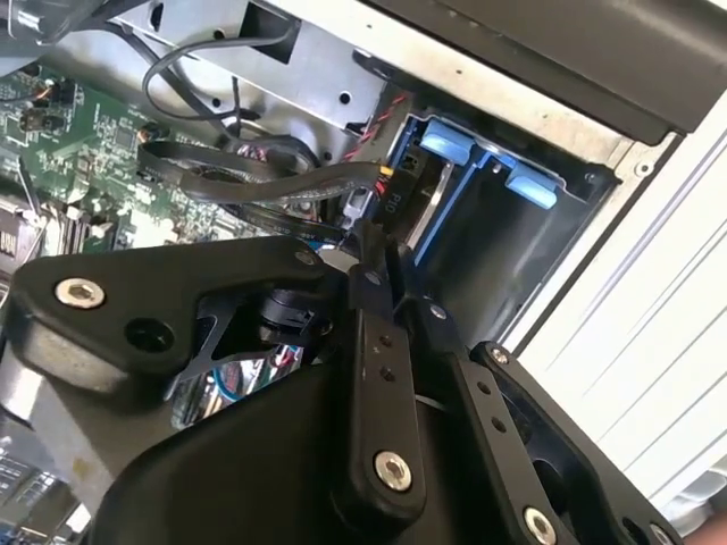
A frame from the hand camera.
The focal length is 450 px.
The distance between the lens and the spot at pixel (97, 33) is 28.6 centimetres.
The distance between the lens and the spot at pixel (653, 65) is 12.1 centimetres.
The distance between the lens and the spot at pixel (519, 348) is 16.5 centimetres.
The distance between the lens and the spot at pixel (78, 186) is 32.0 centimetres.
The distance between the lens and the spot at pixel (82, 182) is 31.8 centimetres.
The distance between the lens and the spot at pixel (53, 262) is 7.4 centimetres.
